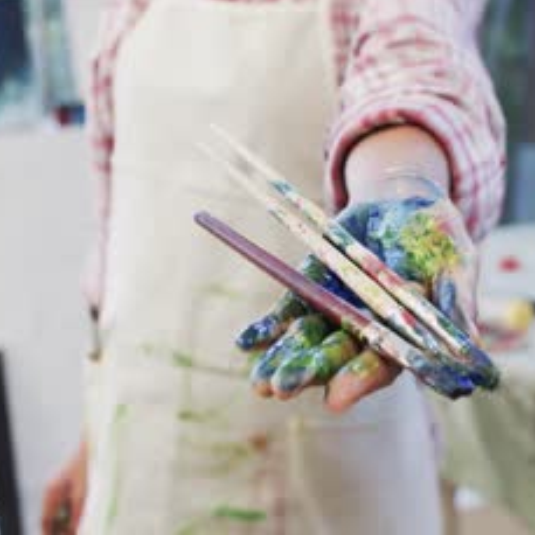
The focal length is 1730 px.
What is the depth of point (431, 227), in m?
1.077
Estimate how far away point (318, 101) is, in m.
1.401
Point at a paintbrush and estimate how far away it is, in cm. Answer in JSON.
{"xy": [360, 262], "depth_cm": 103.9}
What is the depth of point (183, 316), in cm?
139.2
